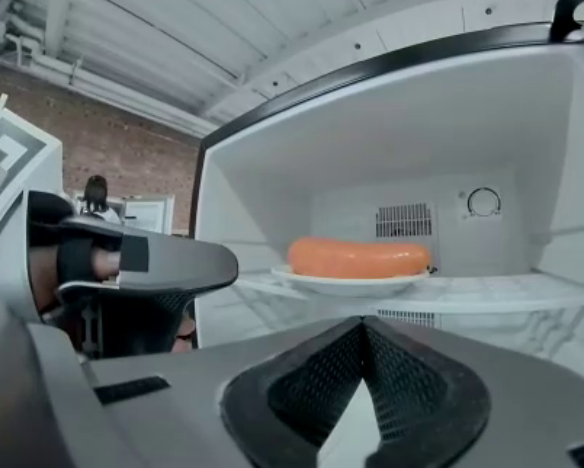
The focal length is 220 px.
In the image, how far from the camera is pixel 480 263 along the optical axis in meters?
0.214

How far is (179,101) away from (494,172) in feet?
11.090

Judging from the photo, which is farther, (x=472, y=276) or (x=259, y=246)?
(x=259, y=246)

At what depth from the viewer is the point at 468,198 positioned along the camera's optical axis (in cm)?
22.3

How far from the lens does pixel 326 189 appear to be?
360 mm

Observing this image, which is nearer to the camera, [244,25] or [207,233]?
[207,233]

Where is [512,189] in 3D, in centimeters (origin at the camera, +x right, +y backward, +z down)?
(27.1, -18.0, -5.1)

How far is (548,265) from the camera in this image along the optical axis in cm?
11.3

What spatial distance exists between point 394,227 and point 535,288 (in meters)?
0.210

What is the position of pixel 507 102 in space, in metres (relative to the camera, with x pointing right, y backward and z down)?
(0.151, -0.091, -0.097)

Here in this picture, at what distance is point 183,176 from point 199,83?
110.6 centimetres

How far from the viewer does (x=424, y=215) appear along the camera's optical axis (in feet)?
0.873

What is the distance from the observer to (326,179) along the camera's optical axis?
1.033 ft

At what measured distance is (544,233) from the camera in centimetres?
11.9

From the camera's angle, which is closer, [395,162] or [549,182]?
[549,182]

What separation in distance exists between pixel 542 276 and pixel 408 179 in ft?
0.699

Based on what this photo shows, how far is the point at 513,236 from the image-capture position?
18.2 centimetres
